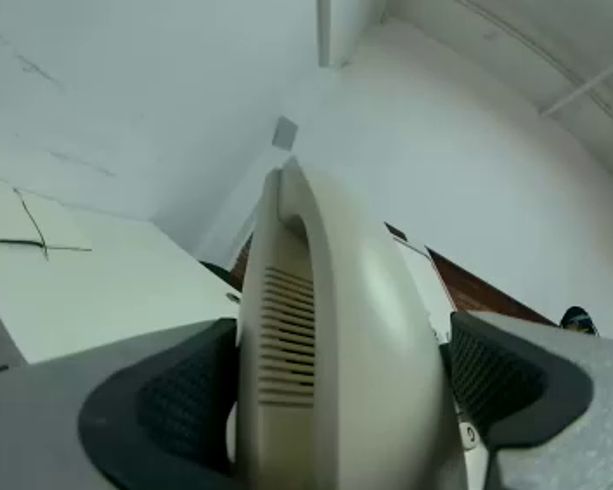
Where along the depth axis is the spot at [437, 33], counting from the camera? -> Approx. 63 in.
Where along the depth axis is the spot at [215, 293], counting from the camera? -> Approx. 37 in.
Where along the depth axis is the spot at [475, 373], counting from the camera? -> Approx. 3 in.
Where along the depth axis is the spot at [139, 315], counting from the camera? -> Approx. 22 in.
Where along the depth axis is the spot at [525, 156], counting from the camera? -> Approx. 65 in.
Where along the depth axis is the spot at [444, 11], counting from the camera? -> Approx. 54 in.
